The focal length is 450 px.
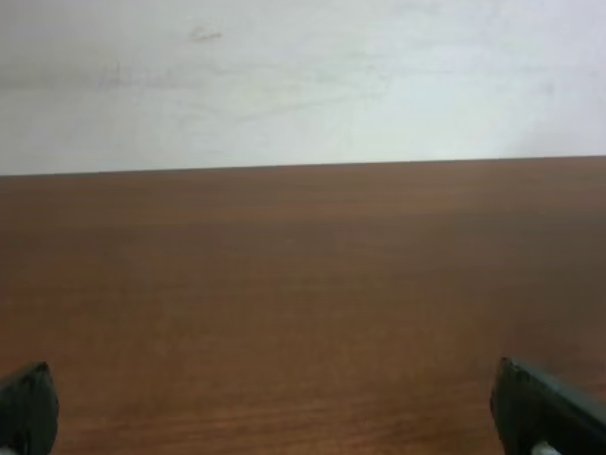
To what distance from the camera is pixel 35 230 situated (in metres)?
0.46

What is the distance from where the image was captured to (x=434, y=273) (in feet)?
1.38

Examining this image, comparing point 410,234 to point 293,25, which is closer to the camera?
point 410,234

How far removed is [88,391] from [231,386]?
0.312 ft

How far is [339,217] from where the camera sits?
501mm

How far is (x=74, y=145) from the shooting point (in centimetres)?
57.0

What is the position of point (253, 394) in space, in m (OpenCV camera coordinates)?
(-0.033, 0.110, 0.296)

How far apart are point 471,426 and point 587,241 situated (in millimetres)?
285

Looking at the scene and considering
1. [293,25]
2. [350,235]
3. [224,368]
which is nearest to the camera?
[224,368]

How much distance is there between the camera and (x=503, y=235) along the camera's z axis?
47.7 cm

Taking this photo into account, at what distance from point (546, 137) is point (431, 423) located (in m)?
0.51

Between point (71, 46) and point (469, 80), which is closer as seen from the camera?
point (71, 46)

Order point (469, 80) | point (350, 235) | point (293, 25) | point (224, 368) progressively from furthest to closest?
point (469, 80) → point (293, 25) → point (350, 235) → point (224, 368)

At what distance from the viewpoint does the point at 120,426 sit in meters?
0.27

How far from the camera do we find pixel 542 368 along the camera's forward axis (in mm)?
325

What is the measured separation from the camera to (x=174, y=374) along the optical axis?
0.31 m

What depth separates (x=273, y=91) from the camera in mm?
567

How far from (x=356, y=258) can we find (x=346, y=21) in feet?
0.96

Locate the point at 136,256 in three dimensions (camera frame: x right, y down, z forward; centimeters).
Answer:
(-16.0, 2.8, 42.7)

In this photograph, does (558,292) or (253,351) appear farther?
(558,292)

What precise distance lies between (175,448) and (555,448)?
235 millimetres

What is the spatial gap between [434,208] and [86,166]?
1.466 ft

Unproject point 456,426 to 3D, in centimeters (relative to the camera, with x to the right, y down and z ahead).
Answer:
(9.4, 12.2, 28.2)
